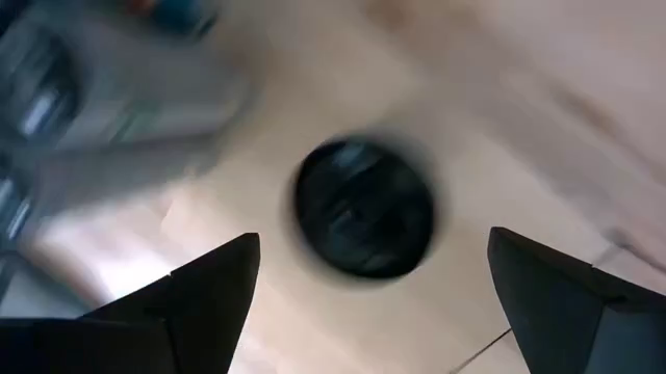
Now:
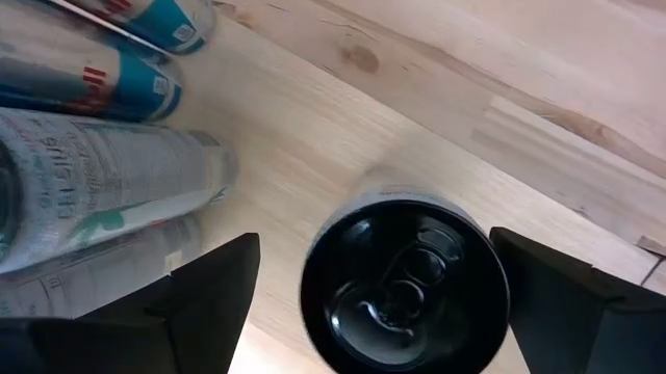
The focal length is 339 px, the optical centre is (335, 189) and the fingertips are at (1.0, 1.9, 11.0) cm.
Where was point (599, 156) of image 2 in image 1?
[597, 147]
